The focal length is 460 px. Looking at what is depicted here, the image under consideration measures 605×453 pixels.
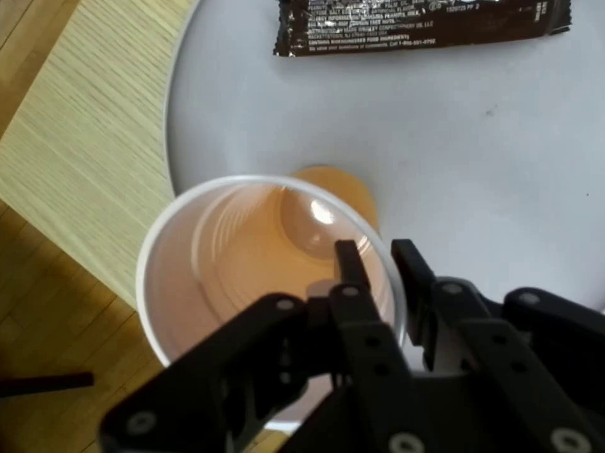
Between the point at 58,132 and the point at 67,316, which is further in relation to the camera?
the point at 67,316

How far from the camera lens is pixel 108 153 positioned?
0.281 metres

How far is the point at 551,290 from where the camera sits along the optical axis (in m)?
0.254

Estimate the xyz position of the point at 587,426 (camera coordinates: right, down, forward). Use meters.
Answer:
(0.046, 0.032, 0.075)

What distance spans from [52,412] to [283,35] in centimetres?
159.1

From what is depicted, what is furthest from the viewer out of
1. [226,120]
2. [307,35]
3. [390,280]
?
[226,120]

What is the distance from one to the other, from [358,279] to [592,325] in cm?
6.1

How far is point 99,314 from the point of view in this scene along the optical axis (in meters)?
1.322

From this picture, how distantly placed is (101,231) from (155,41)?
0.123 metres

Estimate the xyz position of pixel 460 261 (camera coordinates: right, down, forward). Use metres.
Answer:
(0.088, 0.019, 0.260)

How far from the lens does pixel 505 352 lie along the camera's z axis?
9.6 centimetres

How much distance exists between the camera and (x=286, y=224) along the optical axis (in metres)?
0.253

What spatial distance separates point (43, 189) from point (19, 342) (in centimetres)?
135.7

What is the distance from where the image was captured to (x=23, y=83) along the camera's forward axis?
46.28 inches

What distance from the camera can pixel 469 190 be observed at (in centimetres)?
25.0

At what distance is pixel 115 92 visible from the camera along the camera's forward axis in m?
0.270

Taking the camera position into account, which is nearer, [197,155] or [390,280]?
[390,280]

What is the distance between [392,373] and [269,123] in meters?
0.192

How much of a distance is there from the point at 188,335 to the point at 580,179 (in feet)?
0.681

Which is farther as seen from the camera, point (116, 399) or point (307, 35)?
point (116, 399)

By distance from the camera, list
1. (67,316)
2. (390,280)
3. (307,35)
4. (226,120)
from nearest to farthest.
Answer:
(390,280) → (307,35) → (226,120) → (67,316)

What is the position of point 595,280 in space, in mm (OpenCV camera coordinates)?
(154, 28, 248)

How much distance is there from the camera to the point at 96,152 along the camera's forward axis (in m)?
0.282
